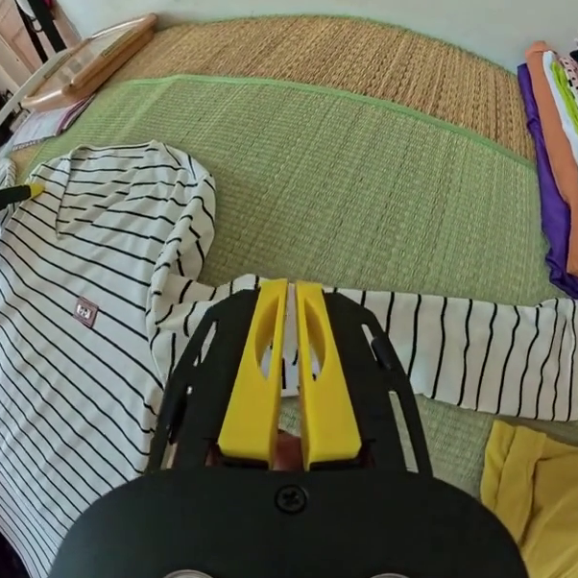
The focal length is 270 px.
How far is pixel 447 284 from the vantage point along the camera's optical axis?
0.855 feet

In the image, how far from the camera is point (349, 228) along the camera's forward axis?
0.964 feet

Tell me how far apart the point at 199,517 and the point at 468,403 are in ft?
0.889

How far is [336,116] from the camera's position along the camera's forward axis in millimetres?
338

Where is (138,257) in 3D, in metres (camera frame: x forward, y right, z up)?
(0.310, -0.192, 0.040)

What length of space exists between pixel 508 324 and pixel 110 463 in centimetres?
48.1

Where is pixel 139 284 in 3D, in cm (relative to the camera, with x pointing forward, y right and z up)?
(29.8, -18.3, 0.6)

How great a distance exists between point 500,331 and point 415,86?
39.9cm

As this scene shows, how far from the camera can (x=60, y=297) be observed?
0.315 metres

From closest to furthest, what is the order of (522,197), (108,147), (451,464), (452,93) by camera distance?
(451,464) → (522,197) → (452,93) → (108,147)

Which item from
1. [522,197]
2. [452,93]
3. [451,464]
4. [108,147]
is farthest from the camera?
[108,147]

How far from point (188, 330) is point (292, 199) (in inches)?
7.57

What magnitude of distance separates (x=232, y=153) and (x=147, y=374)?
30.6 cm

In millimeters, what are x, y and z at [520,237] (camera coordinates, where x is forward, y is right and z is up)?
(257, 292, 66)

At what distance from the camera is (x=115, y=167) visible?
1.213 feet

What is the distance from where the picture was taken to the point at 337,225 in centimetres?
29.7

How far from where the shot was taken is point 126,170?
0.363m

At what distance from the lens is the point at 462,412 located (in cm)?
21.9

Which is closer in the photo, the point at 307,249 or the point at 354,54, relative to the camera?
the point at 307,249

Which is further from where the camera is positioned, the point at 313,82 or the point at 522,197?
the point at 313,82

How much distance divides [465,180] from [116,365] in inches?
19.53

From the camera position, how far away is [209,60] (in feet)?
1.414

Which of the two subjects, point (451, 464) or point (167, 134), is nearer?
point (451, 464)
